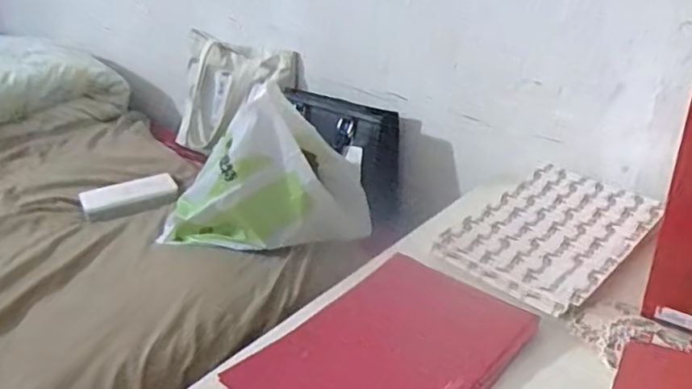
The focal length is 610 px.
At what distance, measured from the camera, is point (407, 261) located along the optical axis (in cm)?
67.3

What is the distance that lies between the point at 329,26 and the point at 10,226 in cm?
65.1

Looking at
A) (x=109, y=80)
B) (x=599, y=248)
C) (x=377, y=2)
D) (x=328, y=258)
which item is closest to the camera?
(x=599, y=248)

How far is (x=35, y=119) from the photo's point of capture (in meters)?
1.404

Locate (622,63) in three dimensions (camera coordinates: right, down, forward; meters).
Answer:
(0.363, -0.172, 0.795)

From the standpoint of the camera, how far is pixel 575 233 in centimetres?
72.5

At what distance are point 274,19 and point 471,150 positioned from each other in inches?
18.32

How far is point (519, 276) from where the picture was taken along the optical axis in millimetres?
652

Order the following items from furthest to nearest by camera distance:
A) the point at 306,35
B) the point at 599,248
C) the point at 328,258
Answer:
the point at 306,35 > the point at 328,258 > the point at 599,248

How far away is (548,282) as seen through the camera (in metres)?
0.641

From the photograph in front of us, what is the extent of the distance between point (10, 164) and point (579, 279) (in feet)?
3.760

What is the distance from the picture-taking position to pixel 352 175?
1050 millimetres

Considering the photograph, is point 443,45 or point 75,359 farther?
point 443,45

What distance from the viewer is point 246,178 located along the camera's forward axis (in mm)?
889

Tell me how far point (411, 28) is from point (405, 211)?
1.016ft

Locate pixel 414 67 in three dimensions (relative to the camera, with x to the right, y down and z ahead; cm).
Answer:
(11.6, -21.6, 103.1)

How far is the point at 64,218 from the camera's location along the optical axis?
107.0 centimetres

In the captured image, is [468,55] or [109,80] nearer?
[468,55]

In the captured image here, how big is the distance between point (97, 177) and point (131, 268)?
0.388m

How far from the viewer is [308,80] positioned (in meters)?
1.187

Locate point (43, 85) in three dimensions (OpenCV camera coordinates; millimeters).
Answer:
(-683, -247, 1368)

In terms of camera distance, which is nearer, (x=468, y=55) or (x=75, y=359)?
(x=75, y=359)

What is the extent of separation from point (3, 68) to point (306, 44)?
2.268 feet
